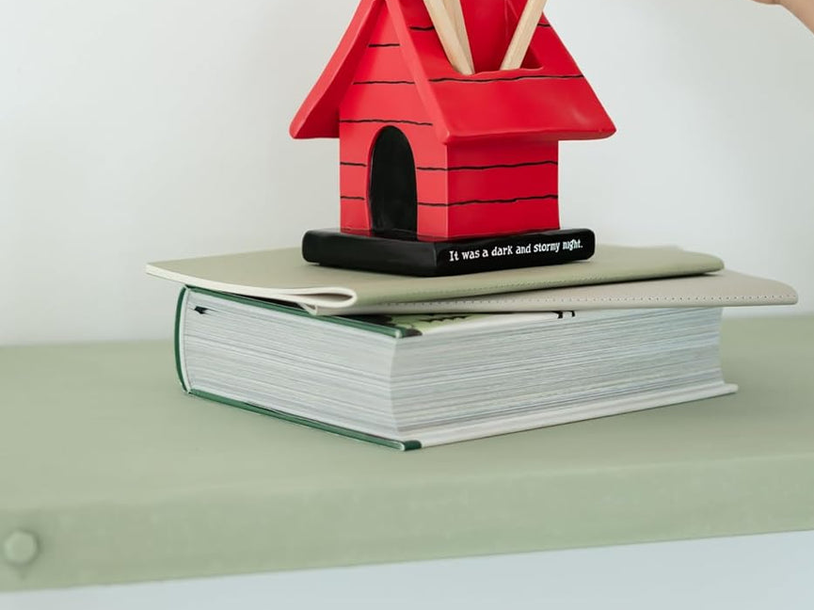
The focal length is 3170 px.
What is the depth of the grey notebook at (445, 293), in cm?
111.7
